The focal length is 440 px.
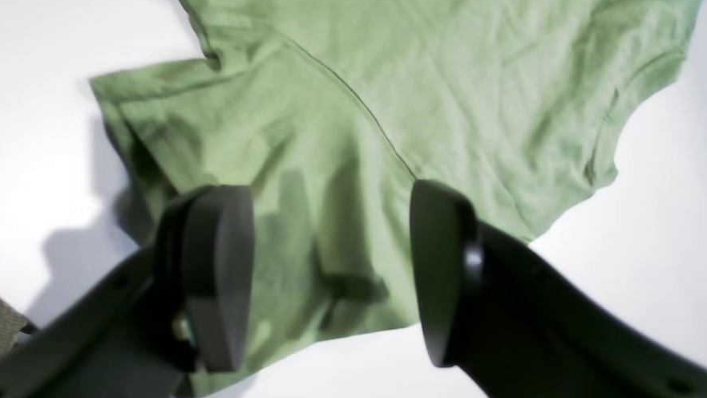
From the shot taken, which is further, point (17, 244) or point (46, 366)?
point (17, 244)

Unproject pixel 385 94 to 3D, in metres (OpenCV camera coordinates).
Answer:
(0.017, -0.059, 0.257)

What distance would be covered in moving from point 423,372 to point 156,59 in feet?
0.829

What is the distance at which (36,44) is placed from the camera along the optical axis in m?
0.168

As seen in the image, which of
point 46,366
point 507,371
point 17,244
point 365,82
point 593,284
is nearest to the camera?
point 46,366

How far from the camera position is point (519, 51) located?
31.7 cm

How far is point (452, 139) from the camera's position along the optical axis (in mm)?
288

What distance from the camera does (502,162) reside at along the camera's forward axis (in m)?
0.314

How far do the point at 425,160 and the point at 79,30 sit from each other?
7.47 inches

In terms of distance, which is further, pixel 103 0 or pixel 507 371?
pixel 103 0

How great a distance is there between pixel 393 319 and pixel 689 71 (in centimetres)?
40.8

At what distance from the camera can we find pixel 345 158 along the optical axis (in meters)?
0.246

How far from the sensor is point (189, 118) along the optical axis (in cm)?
19.7

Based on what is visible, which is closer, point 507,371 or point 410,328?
point 507,371

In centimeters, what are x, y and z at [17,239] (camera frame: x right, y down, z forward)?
(-13.6, 1.6, 16.7)

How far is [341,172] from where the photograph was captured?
24.4cm

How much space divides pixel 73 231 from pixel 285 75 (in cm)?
12.1

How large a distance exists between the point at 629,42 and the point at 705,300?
0.354 metres

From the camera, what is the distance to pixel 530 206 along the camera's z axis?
330mm

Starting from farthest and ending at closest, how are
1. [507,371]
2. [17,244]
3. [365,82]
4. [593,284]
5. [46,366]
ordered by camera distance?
1. [593,284]
2. [365,82]
3. [17,244]
4. [507,371]
5. [46,366]

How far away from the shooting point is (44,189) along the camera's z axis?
0.172 metres

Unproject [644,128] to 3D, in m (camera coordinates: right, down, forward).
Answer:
(0.260, -0.062, 0.416)

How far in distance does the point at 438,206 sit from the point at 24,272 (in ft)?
0.559
